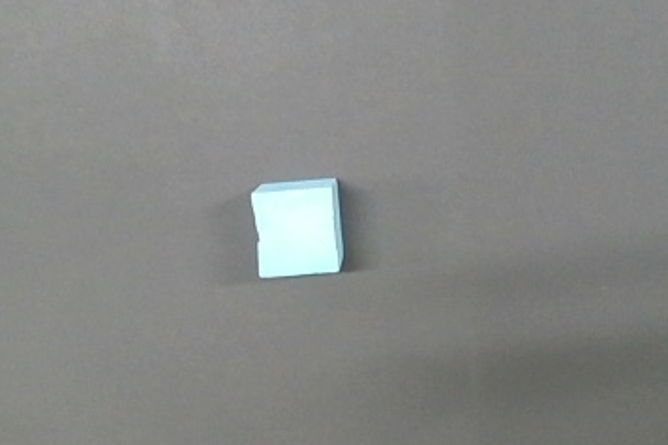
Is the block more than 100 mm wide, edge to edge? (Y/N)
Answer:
N
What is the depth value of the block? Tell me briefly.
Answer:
The distance from the camera to the block is 517 mm.
